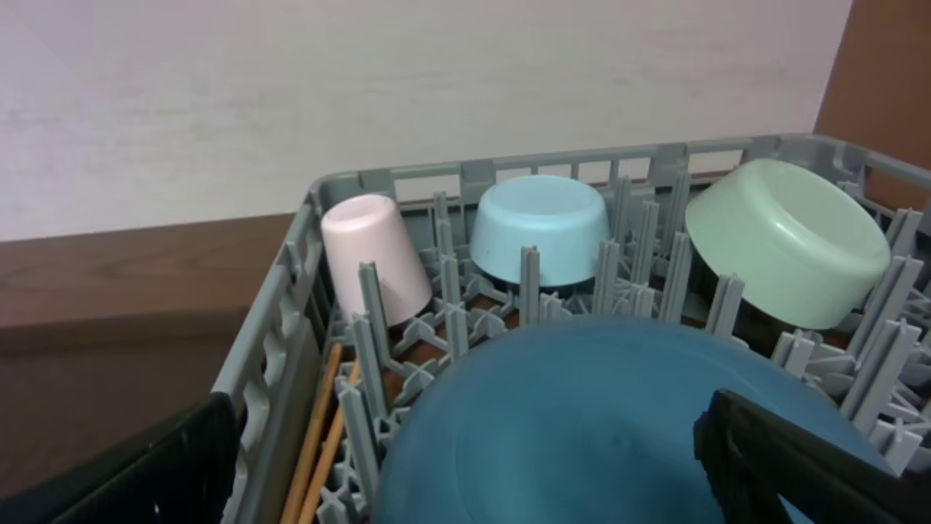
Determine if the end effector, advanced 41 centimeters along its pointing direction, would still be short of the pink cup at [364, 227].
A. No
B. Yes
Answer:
A
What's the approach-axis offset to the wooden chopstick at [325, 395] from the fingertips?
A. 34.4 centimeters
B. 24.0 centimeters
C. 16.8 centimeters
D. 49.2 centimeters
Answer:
C
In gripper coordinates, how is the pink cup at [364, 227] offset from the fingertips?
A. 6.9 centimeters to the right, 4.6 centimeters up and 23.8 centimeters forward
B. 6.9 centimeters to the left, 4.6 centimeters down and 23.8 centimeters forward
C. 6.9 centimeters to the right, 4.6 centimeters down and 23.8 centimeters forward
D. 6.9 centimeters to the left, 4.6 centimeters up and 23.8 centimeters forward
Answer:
B
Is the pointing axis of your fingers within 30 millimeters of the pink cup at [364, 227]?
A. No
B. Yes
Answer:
A
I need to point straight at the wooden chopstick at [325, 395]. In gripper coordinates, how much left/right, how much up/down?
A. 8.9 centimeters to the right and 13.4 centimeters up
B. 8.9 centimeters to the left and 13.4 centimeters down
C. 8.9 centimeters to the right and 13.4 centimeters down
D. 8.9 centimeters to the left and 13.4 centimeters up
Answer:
B
